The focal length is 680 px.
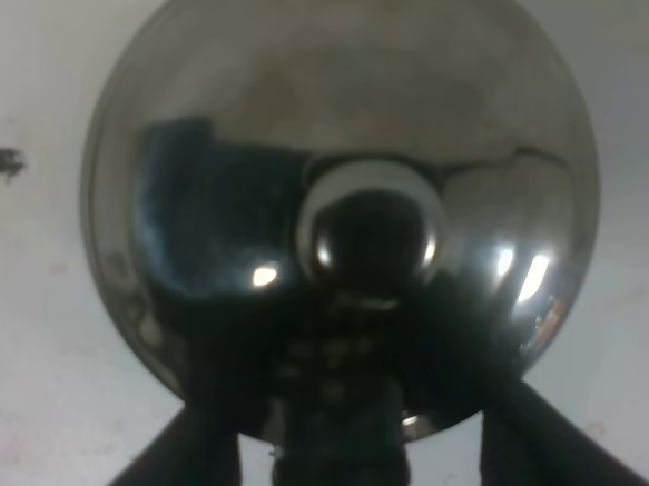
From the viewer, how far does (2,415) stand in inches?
7.43

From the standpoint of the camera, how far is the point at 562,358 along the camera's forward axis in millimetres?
196

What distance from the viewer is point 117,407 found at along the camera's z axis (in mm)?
190

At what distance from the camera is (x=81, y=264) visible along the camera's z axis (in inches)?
7.27

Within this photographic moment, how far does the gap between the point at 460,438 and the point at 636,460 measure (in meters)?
0.053

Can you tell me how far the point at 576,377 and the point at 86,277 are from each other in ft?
0.461

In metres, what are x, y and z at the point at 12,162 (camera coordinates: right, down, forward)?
(-0.082, -0.021, 0.180)

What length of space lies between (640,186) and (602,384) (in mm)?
58

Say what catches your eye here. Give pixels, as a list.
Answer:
- stainless steel teapot (344, 118)

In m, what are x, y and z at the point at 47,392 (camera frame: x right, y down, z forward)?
(-0.076, 0.041, 0.189)

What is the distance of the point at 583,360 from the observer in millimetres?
196

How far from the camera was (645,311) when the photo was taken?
19.5 centimetres

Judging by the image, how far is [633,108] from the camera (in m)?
0.187

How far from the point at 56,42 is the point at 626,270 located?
167 millimetres

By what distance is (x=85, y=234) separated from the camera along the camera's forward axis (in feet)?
0.598
